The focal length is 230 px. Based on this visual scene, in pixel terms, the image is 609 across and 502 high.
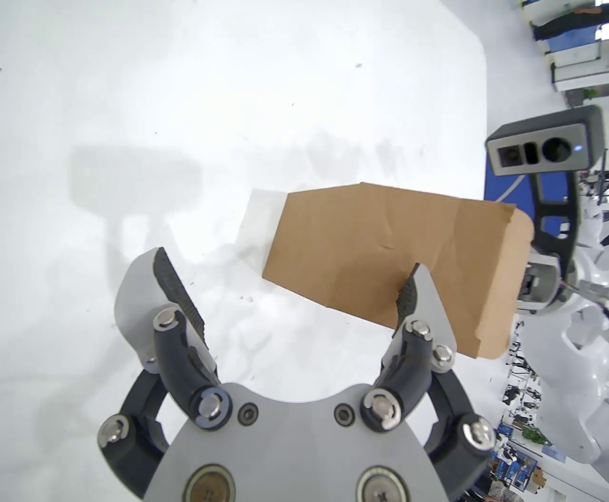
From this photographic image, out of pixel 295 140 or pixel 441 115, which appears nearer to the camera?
pixel 295 140

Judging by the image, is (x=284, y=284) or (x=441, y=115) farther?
(x=441, y=115)

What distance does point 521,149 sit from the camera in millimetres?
151

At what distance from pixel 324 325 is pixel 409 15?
40.5cm

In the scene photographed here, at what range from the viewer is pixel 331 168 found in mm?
226

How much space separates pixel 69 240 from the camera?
118mm

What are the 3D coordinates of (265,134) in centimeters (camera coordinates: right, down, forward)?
(-2.4, -9.8, 18.0)

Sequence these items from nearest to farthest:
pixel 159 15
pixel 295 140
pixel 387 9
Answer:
pixel 159 15 → pixel 295 140 → pixel 387 9

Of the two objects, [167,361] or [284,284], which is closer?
[167,361]

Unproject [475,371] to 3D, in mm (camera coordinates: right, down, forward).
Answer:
(2871, 1839, 3487)

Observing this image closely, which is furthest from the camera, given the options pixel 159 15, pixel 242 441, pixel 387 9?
pixel 387 9

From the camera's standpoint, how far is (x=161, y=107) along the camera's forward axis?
13.5 centimetres

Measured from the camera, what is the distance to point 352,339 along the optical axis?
287mm

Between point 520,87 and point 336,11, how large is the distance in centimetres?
447.6

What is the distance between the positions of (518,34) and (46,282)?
5.11 meters

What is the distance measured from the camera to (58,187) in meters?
0.11

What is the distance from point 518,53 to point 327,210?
473.8cm

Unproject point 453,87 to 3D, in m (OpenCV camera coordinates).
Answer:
(0.263, -0.284, 0.358)

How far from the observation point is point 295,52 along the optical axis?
18.4 cm

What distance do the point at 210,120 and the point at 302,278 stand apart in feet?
0.42

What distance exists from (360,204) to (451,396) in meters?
0.10

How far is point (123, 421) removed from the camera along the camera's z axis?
0.07m

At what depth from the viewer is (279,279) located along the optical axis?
182mm
